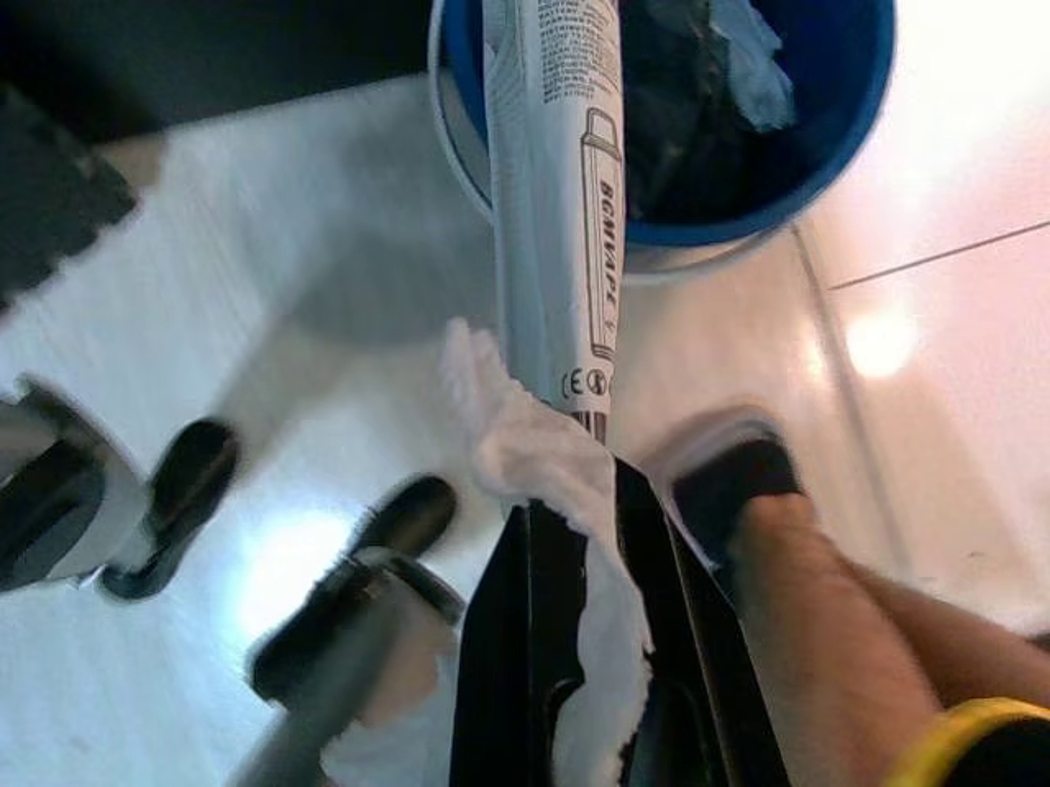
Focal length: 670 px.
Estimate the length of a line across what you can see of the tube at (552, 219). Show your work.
Actual size: about 2.8 cm
Endpoints: (495, 221), (623, 218)
Apparent size = sqrt((623 - 495)^2 + (221 - 218)^2) = 128 px
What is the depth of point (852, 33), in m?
0.47
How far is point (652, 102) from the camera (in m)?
0.51
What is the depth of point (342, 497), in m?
0.65
